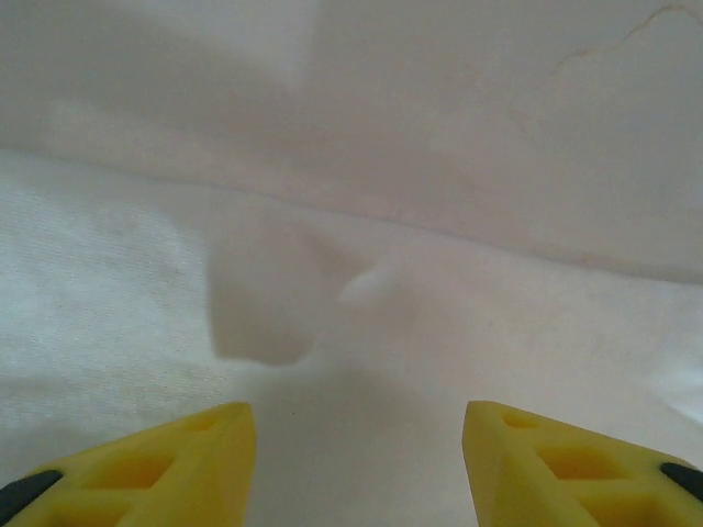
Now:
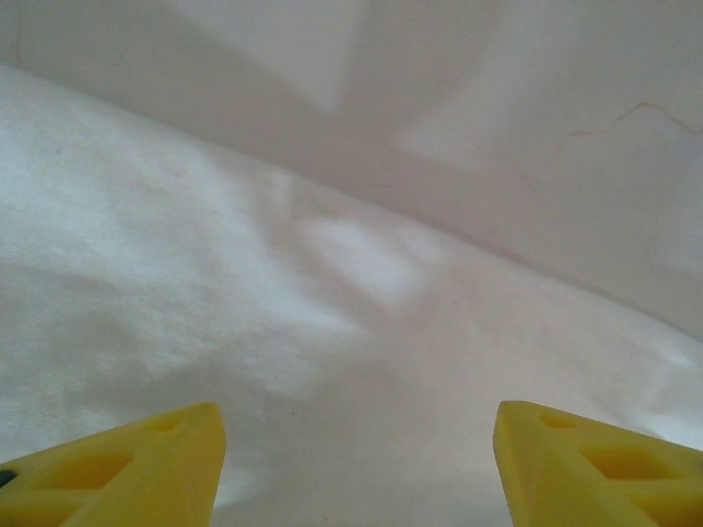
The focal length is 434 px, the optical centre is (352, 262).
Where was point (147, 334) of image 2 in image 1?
[10, 360]
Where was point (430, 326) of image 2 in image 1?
[396, 317]
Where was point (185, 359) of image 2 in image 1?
[67, 387]
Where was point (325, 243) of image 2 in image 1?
[250, 221]
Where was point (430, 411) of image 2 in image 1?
[400, 420]
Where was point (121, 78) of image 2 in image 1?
out of view
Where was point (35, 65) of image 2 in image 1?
out of view
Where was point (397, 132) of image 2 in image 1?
[341, 65]
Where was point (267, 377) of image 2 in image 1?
[183, 399]
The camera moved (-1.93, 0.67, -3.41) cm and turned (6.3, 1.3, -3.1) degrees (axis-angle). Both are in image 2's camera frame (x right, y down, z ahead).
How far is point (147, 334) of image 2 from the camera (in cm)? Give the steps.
In image 1: (10, 360)
Lens distortion: small
Without the rotation = (10, 360) rotated by (-6.3, -1.3, 3.1) degrees = (-23, 394)
Shift in x = -23 − 147 = -170 px
Pixels from centre = -23 − 352 = -375 px
Depth = (focal length × move right − pixels from centre × move ahead) / shift = (434 × (-1.93) − (-375) × (-3.41)) / (-170) = (-837.62 − 1278.75) / (-170) = -2116.37 / (-170) = 12.4 cm
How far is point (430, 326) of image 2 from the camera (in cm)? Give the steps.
In image 1: (396, 317)
Lens distortion: small
Without the rotation = (396, 317) rotated by (-6.3, -1.3, 3.1) degrees = (382, 368)
Shift in x = 382 − 430 = -48 px
Pixels from centre = 382 − 352 = 30 px
Depth = (focal length × move right − pixels from centre × move ahead) / shift = (434 × (-1.93) − 30 × (-3.41)) / (-48) = (-837.62 − (-102.3)) / (-48) = -735.32 / (-48) = 15.3 cm
